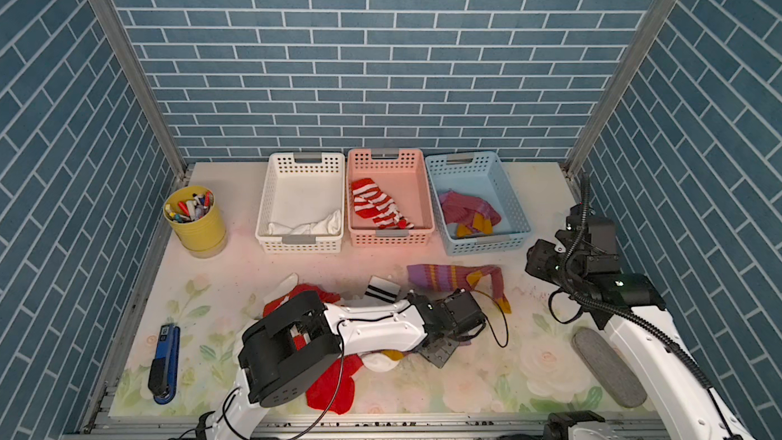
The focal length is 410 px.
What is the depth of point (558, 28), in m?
0.943
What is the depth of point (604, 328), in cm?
54.8
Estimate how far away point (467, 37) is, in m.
0.957
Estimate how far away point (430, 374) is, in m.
0.858
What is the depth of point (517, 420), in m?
0.821
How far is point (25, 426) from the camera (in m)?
0.690
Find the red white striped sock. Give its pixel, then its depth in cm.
(376, 204), 107.2 cm
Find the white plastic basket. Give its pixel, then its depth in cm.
(299, 208), 113.9 cm
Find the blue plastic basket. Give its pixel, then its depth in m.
(479, 211), 1.037 m
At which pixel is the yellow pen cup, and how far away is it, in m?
(191, 211), 0.965 m
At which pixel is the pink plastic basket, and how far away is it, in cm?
(389, 205), 107.4 cm
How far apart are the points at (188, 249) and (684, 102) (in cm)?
114.2
